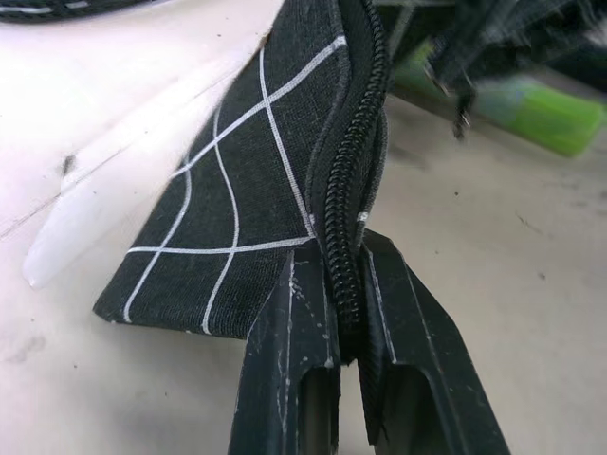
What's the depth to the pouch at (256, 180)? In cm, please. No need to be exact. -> 13 cm.
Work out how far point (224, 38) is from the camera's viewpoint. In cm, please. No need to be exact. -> 26 cm.
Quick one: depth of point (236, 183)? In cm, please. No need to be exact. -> 14 cm.
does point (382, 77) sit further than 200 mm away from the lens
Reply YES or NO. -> NO.
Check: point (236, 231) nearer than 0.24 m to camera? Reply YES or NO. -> YES.
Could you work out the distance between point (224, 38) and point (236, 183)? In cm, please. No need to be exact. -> 17 cm.
